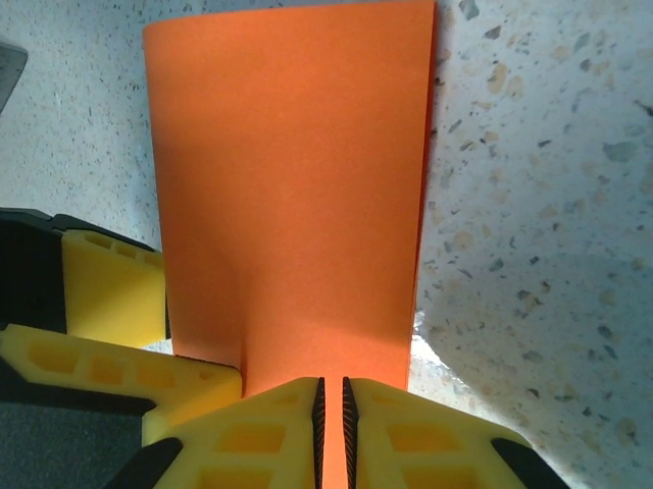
Operator: Give me the depth of the paper at pixel column 291, row 173.
A) 6 centimeters
B) 19 centimeters
C) 10 centimeters
Robot: C
Operator: distance camera the point at column 346, row 209
A) 10 centimeters
B) 7 centimeters
C) 4 centimeters
D) 3 centimeters
Robot: A
Operator: please estimate depth for the point at column 308, row 268
A) 11 centimeters
B) 5 centimeters
Robot: A
Operator: In this photo, does the point at column 420, row 229 lie less than 4 centimeters from the point the shot was taken from?
A) Yes
B) No
Robot: B
Operator: Compared with the point at column 107, row 294, is the point at column 568, row 331 closer to the camera?
A) Yes
B) No
Robot: A
Operator: I'm trying to tell which is farther from the camera, the point at column 88, row 307 or the point at column 21, row 334.
A) the point at column 88, row 307
B) the point at column 21, row 334
Robot: A
